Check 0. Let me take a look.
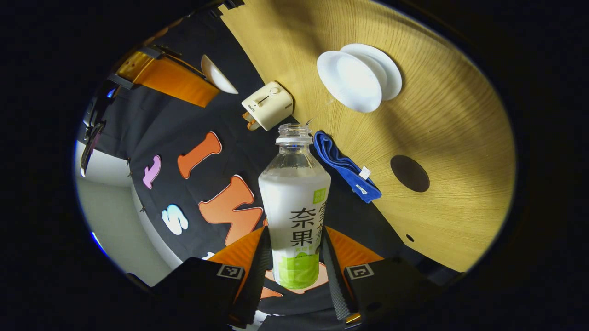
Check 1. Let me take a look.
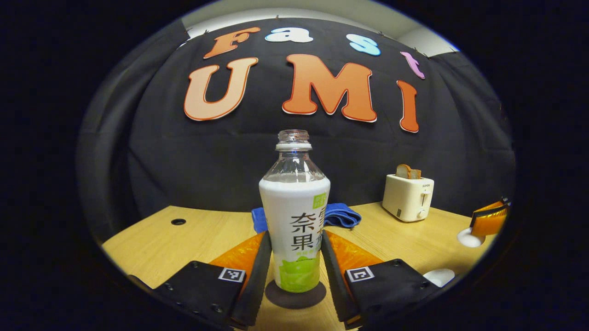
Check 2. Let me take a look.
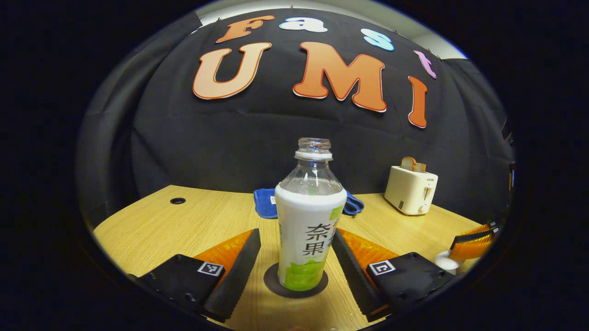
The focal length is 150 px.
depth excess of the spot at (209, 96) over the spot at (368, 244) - 29.2 centimetres
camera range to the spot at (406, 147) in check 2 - 50.8 centimetres
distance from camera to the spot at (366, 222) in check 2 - 35.8 centimetres
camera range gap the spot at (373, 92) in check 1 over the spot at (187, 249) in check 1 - 25.4 centimetres
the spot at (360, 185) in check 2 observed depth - 57.5 centimetres
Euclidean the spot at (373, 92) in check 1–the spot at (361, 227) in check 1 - 60.1 centimetres
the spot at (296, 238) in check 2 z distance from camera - 11.1 centimetres
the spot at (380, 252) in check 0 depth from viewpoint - 48.1 centimetres
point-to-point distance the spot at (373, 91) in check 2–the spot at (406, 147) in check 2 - 30.7 centimetres
